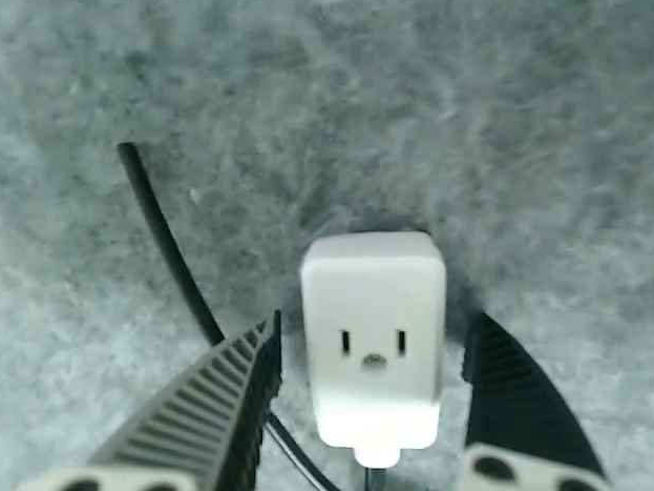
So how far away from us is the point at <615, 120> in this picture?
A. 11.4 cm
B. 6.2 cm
A. 11.4 cm
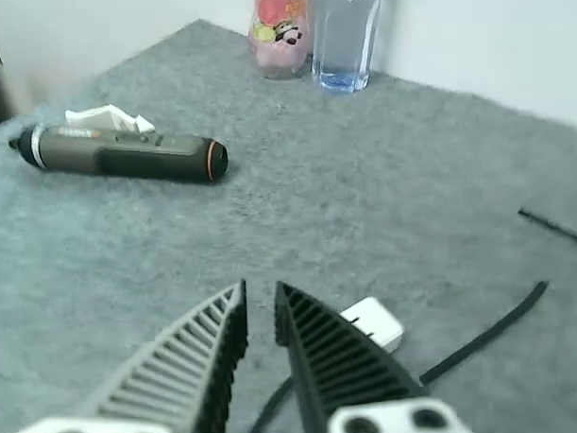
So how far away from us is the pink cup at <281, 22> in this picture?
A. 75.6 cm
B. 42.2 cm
B. 42.2 cm
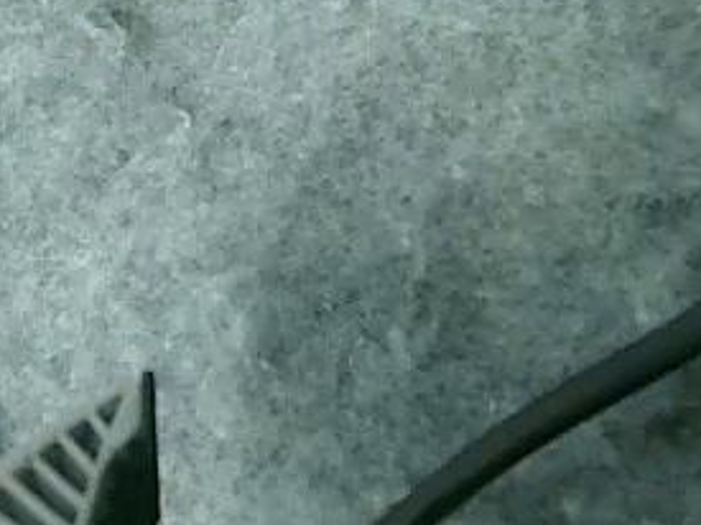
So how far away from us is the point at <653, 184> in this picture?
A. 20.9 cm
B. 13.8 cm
B. 13.8 cm
